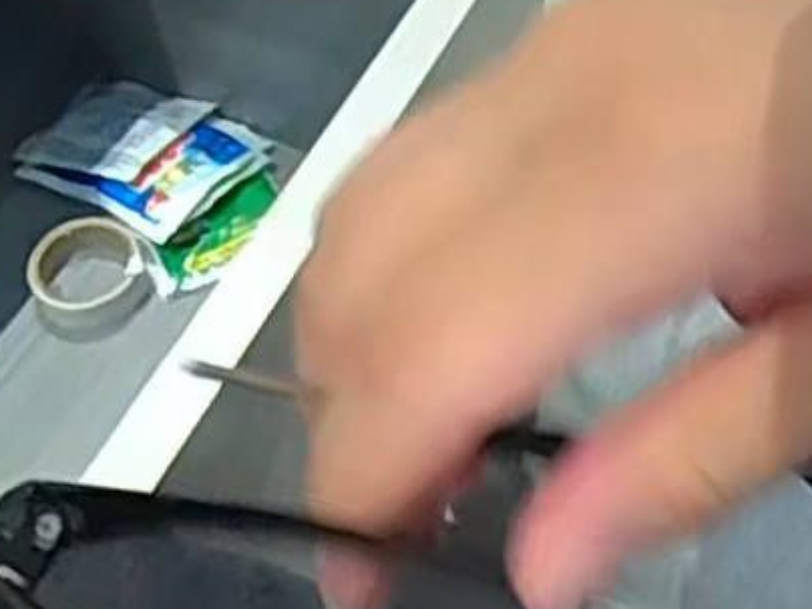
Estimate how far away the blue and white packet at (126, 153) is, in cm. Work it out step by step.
Edge pixels: (15, 171), (267, 153)
True size ~ 11.9 cm
Size in the image = sqrt((267 - 15)**2 + (171 - 153)**2) = 253 px
Focal length ~ 1240 px
Depth = focal length * true size / size in the image = 1240 * 11.9 / 253 = 58.3 cm
